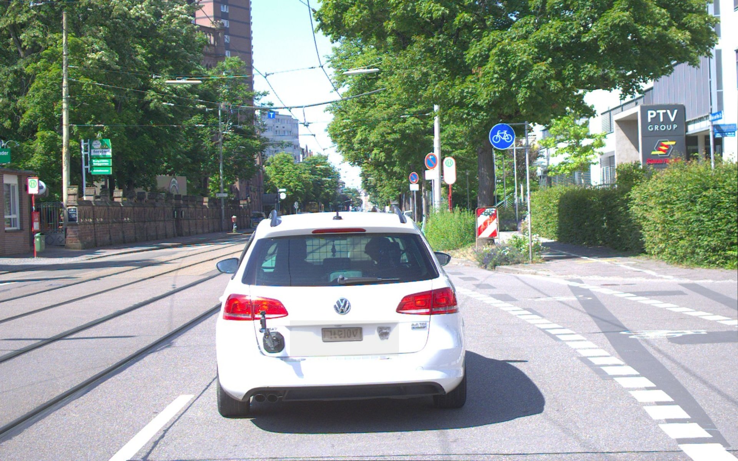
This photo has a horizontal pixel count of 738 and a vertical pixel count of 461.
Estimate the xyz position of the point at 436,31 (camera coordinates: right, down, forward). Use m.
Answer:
(1.87, -5.15, 35.16)

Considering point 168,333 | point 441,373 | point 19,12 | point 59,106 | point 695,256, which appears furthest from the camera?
point 19,12

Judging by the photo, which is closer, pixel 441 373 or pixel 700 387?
pixel 441 373

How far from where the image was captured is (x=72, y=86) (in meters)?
65.9

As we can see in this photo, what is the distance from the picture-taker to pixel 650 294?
2001 centimetres

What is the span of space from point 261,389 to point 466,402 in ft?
4.19

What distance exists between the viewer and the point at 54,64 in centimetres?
6626

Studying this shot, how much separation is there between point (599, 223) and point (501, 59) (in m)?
11.4

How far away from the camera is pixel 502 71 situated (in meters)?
29.9

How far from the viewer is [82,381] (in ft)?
39.2

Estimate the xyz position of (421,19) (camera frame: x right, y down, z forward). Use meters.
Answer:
(1.46, -5.46, 35.10)

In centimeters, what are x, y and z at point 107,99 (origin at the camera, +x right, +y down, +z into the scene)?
(-1286, -624, 6532)

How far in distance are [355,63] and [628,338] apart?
63.1 metres

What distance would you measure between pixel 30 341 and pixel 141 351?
206cm

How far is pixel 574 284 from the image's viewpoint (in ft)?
76.1

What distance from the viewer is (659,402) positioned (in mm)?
9744

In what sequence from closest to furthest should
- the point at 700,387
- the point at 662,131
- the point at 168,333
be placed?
1. the point at 700,387
2. the point at 168,333
3. the point at 662,131

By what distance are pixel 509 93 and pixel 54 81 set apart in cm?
3953

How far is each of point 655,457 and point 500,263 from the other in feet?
75.2

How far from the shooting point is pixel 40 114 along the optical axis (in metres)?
63.9

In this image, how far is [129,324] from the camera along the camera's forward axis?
18.5 metres

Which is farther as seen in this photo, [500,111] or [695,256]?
[500,111]
